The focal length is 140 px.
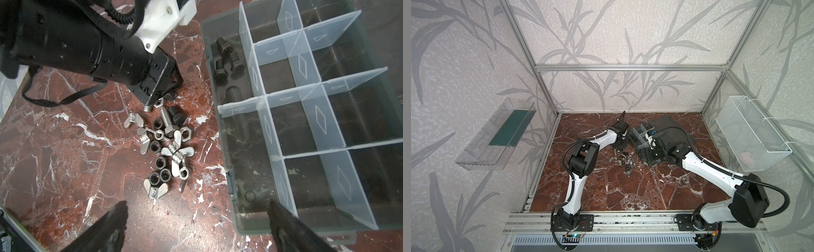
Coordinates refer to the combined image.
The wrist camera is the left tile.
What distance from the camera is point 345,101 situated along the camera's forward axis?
20.4 centimetres

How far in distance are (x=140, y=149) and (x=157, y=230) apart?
131 millimetres

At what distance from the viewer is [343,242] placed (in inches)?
5.92

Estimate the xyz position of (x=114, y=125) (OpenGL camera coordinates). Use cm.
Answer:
(-17.3, 0.3, -30.1)

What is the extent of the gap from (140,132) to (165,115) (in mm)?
61

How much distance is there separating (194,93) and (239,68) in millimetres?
89

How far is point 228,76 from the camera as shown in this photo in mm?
257

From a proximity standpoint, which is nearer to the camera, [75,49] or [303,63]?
[75,49]

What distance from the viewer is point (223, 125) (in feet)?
0.79

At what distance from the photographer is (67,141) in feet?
1.06

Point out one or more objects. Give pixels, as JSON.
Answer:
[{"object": "dark-grey plastic divided organizer box", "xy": [226, 139]}]

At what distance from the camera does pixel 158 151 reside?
0.836 feet

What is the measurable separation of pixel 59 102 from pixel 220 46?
16.03 inches

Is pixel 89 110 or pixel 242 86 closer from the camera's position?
pixel 242 86

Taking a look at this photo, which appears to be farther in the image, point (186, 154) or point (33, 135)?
point (33, 135)

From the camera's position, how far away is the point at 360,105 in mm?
194

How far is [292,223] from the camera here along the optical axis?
71 mm

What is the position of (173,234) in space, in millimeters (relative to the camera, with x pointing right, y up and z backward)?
(-36, -164, -231)
